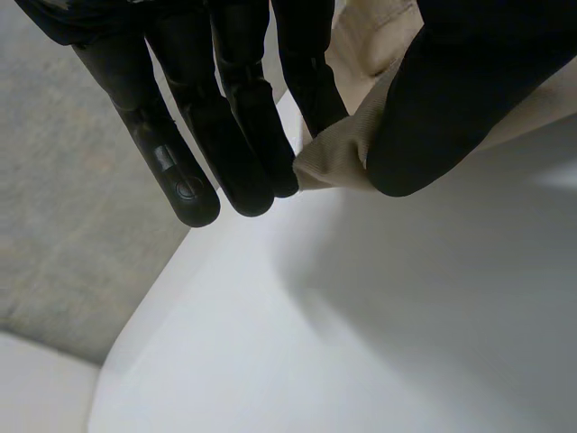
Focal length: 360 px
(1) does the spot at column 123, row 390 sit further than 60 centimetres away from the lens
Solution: no
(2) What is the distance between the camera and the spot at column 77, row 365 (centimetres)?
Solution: That's 48.5 centimetres.
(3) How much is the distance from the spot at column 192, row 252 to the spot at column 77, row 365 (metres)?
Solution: It's about 0.246 metres.
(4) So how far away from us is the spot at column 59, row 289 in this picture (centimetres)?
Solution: I'd estimate 47.9 centimetres.
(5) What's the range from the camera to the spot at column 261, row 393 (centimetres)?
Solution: Somewhere near 17.0 centimetres.
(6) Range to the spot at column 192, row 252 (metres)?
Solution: 0.428 metres, roughly.
